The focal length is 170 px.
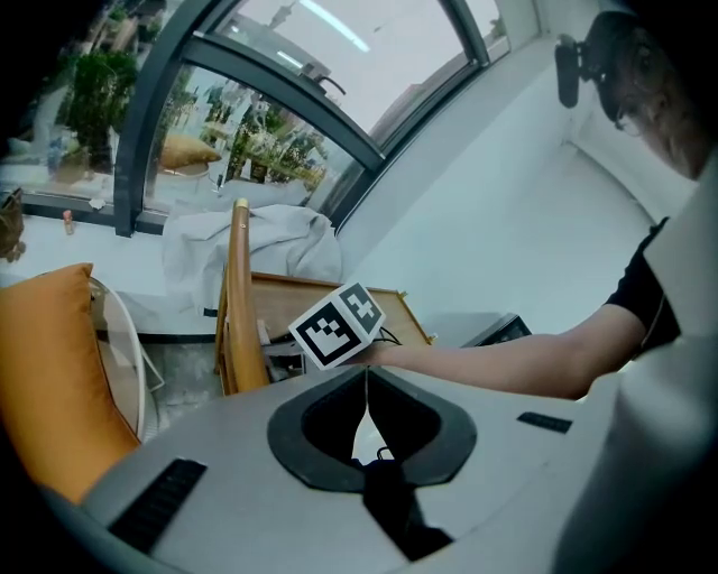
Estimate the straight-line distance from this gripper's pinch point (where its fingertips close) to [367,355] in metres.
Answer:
0.082

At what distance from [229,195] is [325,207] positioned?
1.682ft

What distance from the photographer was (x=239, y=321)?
146 millimetres

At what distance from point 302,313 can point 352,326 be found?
23.8 centimetres

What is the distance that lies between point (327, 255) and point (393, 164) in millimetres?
513

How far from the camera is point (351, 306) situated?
17.2 cm

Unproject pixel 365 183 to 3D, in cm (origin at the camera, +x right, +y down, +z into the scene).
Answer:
(1.6, -48.7, 74.1)

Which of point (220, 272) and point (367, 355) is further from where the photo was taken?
point (220, 272)

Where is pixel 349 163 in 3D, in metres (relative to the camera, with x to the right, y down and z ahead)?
(-0.069, -0.675, 0.820)

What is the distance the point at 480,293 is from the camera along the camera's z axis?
4.072 ft

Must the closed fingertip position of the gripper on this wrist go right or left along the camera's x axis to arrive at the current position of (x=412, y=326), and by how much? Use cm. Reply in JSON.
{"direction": "right", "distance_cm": 19.8}

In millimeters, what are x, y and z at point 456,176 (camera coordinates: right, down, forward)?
(376, -434, 559)

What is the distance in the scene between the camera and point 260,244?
52.3cm

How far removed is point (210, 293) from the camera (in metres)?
0.426

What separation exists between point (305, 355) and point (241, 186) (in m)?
0.928

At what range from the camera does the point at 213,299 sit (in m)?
0.435

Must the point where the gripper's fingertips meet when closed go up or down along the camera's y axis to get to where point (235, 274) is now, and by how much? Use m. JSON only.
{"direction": "up", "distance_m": 0.066}

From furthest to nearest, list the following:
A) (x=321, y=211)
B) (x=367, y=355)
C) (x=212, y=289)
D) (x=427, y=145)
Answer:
(x=321, y=211)
(x=427, y=145)
(x=212, y=289)
(x=367, y=355)

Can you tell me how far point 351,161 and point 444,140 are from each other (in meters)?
0.496

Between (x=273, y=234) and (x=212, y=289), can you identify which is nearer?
(x=212, y=289)

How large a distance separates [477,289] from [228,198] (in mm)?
1771

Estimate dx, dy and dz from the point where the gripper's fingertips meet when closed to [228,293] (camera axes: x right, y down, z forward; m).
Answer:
(-0.156, -0.044, 0.050)

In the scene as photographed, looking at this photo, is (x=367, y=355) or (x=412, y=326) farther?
(x=412, y=326)

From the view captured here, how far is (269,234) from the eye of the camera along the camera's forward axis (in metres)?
0.559

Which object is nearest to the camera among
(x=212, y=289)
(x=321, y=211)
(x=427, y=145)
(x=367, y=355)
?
(x=367, y=355)

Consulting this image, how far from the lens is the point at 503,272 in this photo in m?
1.126

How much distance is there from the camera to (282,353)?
0.663 feet
